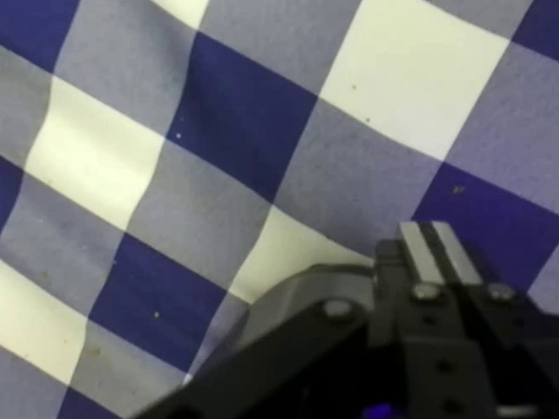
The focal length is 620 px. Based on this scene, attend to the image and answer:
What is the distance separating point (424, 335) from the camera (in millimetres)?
109

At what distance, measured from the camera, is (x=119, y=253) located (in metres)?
0.242

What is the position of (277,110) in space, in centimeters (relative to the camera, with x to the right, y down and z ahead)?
(0.0, -3.3, 20.6)

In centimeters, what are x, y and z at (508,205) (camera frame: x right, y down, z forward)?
(7.3, -0.1, 19.5)

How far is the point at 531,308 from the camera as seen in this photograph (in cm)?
12.4

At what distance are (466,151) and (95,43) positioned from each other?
131mm

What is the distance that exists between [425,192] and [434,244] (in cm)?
5.0

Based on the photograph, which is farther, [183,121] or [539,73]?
[183,121]

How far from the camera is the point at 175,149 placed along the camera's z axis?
0.221 meters

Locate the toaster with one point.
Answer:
[304,295]

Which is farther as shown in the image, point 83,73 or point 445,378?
point 83,73

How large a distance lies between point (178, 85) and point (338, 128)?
0.057 meters

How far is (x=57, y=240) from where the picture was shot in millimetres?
248

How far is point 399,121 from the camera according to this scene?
7.71 inches

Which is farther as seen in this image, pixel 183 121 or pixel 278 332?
pixel 183 121

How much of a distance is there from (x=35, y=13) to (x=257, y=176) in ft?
0.315

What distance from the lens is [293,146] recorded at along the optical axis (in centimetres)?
20.8

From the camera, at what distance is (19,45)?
0.224 metres
